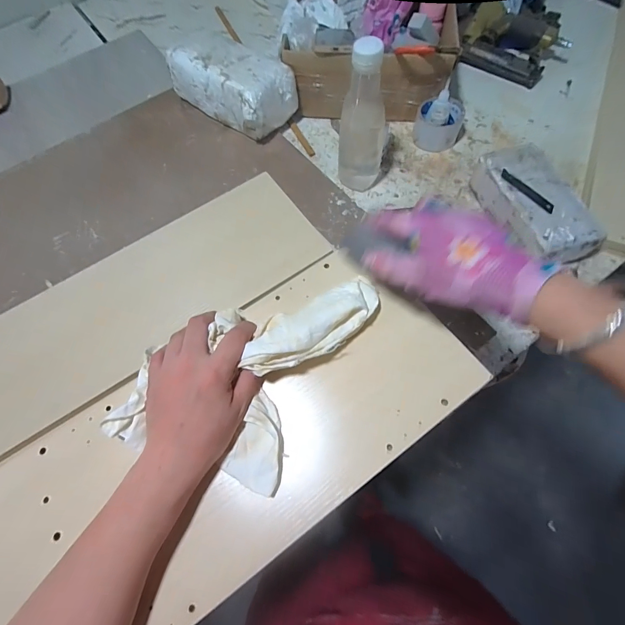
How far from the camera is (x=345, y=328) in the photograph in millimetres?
318

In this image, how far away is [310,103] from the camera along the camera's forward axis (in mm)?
695

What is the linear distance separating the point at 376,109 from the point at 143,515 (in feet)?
1.83

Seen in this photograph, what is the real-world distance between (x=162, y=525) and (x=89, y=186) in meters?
0.62

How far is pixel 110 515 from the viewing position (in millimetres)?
247

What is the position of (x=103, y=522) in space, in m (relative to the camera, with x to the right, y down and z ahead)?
(-0.152, 0.153, 0.245)

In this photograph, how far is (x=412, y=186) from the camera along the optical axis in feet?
2.05

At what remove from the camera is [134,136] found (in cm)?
69.4

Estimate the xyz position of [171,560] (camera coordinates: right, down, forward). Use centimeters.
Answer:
(-11.2, 19.7, 26.8)

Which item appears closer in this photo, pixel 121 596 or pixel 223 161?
pixel 121 596

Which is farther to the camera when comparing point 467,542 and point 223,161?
point 467,542

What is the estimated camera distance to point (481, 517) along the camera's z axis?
1159mm

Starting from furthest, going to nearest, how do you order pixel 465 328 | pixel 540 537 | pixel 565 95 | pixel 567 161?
pixel 540 537
pixel 565 95
pixel 567 161
pixel 465 328

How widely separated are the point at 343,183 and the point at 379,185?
68mm

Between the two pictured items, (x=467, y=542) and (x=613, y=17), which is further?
(x=467, y=542)

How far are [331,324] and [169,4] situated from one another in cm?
114.3

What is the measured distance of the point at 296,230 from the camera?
0.52m

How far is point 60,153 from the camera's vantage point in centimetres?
64.2

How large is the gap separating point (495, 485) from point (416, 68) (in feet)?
4.24

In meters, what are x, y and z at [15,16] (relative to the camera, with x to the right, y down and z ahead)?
(-0.818, -0.814, 0.899)

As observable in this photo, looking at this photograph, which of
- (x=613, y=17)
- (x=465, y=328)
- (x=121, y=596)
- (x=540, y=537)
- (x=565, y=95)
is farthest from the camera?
(x=540, y=537)

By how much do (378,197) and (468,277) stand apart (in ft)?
1.36

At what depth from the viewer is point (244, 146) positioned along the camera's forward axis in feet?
2.18
